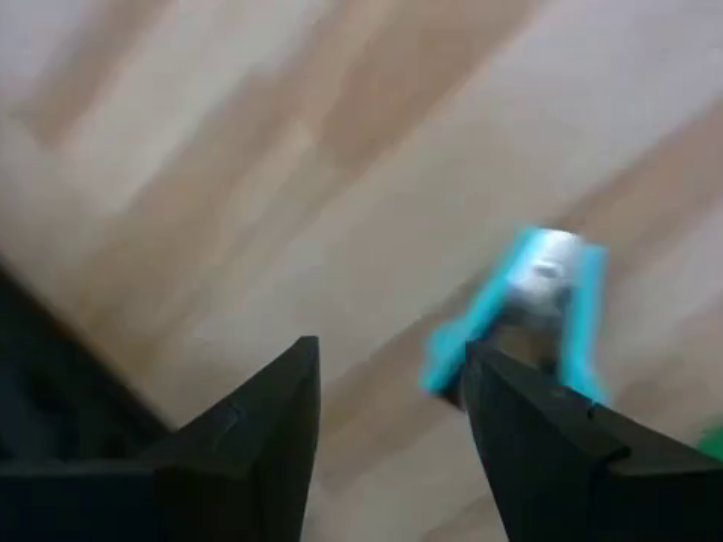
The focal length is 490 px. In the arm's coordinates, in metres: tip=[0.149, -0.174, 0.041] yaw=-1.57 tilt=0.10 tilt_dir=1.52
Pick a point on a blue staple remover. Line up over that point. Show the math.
Blue staple remover: at (449, 374)
Where the gripper would land: (396, 287)
Error right in the picture ≈ 0.018 m
Error up in the picture ≈ -0.029 m
Picture right, in the arm's axes = (cos(yaw), sin(yaw)) = (cos(-1.57), sin(-1.57)) = (0.001, -1.000)
Picture up, in the arm's axes = (-sin(yaw), cos(yaw)) = (1.000, 0.001)
Move = error right · picture right + error up · picture up = 0.018 · (0.001, -1.000) + (-0.029) · (1.000, 0.001) = (-0.029, -0.018) m
New position = tip + move = (0.149, -0.174) + (-0.029, -0.018) = (0.120, -0.192) m
Length of the move = √((-0.029)² + (-0.018)²) = 0.034 m
Already lined up (within 0.02 m)? 0.034 ≥ 0.02, so no
